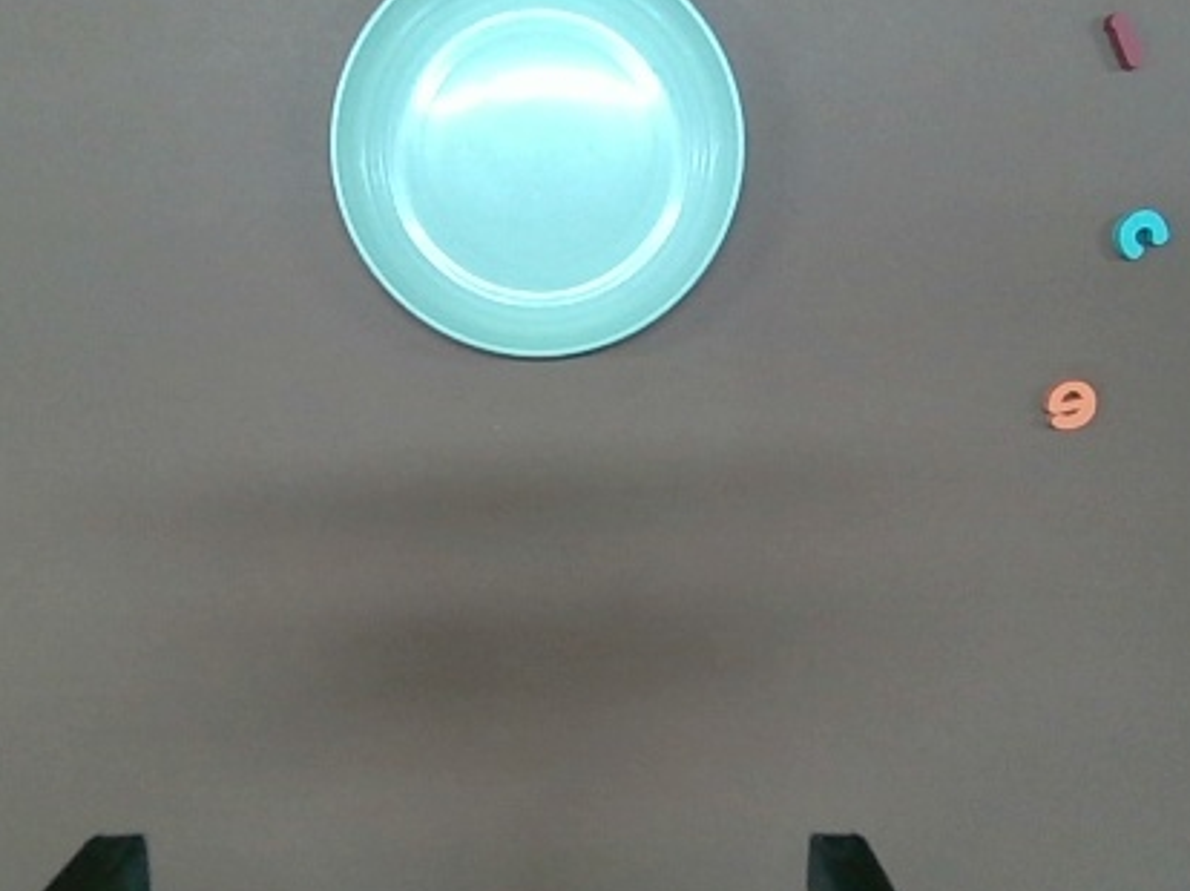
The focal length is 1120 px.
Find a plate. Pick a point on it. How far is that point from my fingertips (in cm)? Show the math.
Where the fingertips would meet: at (482, 858), depth ≈ 16.4 cm
Plate: at (538, 145), depth ≈ 54.6 cm
Ahead = object depth − fingertip depth = 54.6 − 16.4 = 38.2 cm
Right of the fingertips ≈ 0.4 cm
Down from the fingertips ≈ -20.6 cm
Distance = √(ahead² + right² + down²) = √(38.2² + 0.4² + (-20.6)²) = 43.4 cm
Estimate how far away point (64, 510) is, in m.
0.581
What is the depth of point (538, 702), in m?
0.604
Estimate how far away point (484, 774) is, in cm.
61.1
